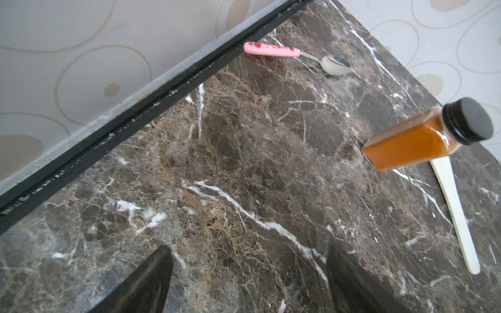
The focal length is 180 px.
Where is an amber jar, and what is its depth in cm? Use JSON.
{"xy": [430, 136], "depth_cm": 18.3}
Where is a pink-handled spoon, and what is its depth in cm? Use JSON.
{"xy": [336, 66], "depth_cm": 28.3}
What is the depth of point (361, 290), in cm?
6.7
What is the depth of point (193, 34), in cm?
24.8
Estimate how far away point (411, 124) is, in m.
0.201
